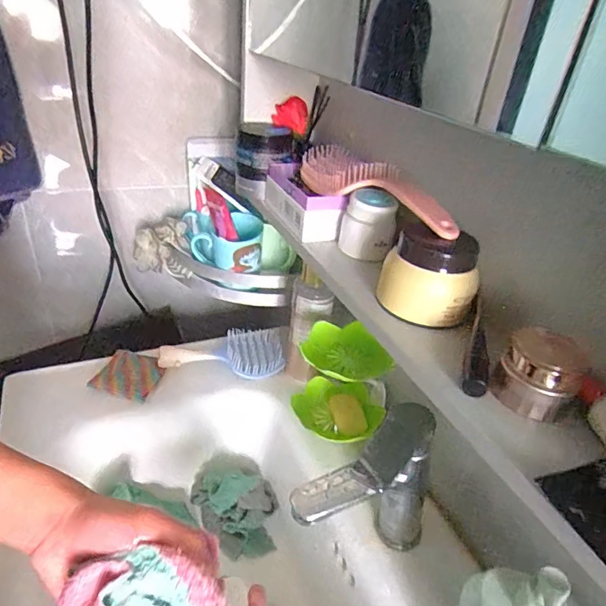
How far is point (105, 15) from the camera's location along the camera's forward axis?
654mm

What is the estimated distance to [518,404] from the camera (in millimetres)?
309

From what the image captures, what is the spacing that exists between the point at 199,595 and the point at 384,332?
0.228 meters

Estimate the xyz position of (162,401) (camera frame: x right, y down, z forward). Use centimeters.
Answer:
(-19.9, 14.0, 64.5)

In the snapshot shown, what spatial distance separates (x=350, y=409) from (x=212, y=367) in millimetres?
223

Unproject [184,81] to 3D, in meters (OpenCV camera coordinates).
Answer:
(-0.182, -0.340, 0.712)

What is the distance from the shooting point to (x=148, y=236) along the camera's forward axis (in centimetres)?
73.7

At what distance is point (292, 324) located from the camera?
25.72 inches

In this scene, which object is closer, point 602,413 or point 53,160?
point 602,413

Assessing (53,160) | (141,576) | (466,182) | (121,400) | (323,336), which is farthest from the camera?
(53,160)

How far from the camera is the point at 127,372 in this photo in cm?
66.3

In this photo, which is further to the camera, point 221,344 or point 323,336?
point 221,344

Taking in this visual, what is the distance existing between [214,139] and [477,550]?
2.199 ft

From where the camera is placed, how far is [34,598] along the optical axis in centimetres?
40.2

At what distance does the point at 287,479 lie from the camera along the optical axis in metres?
0.646

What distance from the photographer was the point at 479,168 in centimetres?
45.8

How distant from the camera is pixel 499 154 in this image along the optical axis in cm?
42.9

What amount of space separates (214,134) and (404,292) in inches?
19.91

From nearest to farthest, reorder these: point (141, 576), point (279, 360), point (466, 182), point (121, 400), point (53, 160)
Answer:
point (141, 576), point (466, 182), point (121, 400), point (279, 360), point (53, 160)

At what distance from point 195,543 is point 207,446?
35.6cm

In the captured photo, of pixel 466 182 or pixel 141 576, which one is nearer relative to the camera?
pixel 141 576

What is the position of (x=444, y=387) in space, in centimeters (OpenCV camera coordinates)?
(9.9, 5.9, 32.3)

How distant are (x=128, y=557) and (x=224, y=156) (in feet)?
2.011
